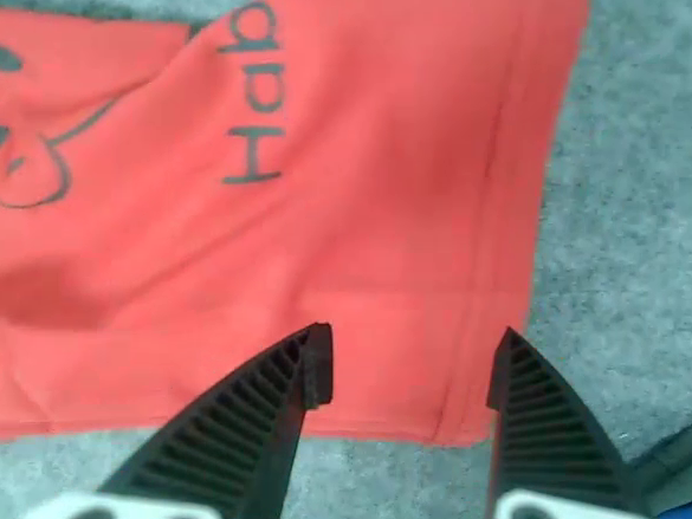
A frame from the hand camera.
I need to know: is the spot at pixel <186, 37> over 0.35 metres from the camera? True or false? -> False.
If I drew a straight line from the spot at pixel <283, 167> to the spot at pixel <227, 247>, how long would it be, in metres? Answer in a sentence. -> As the crow flies, the spot at pixel <283, 167> to the spot at pixel <227, 247> is 0.032 metres.
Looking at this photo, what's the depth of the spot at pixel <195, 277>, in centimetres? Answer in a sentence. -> From where the picture was taken, the spot at pixel <195, 277> is about 17.6 centimetres away.
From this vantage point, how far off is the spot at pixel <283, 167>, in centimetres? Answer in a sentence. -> In this image, the depth of the spot at pixel <283, 167> is roughly 16.3 centimetres.
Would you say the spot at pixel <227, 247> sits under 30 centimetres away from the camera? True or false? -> True.
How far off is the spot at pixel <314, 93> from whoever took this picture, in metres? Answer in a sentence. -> The spot at pixel <314, 93> lies at roughly 0.153 metres from the camera.
